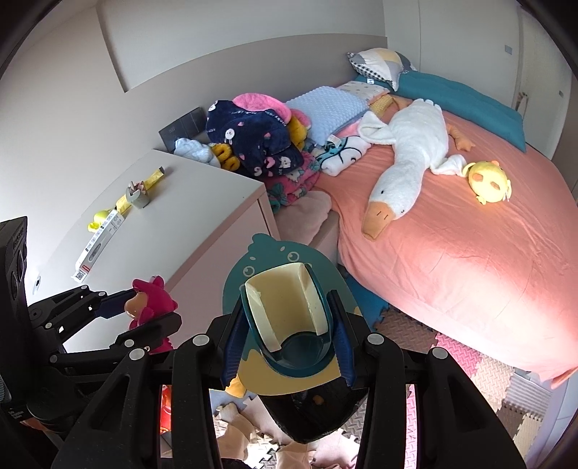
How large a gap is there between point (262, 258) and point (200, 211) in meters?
0.226

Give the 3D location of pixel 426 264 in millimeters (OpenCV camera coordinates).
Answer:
(424, 68, 588)

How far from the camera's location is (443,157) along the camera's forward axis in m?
0.676

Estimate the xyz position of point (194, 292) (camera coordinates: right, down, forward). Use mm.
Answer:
(-143, 76, 313)

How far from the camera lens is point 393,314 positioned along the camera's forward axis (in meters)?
0.873

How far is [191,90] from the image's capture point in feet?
1.834

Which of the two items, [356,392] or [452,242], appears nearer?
[452,242]

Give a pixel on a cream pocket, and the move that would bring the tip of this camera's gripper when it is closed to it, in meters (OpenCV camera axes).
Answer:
[285, 307], offset (-0.002, -0.008, -0.034)

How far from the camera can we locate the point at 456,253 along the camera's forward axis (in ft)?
1.712

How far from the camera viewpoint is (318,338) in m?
0.106

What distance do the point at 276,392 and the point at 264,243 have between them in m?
0.097

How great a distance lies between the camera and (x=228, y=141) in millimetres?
564

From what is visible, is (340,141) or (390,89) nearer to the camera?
(340,141)

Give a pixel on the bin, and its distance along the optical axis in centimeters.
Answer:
(318, 408), 66.1 centimeters

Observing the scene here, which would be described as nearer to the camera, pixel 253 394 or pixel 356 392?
pixel 356 392

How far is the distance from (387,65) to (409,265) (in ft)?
4.663

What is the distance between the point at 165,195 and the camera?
0.375 metres

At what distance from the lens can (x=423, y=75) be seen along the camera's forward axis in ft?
3.544

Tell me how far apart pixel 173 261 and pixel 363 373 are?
0.284m
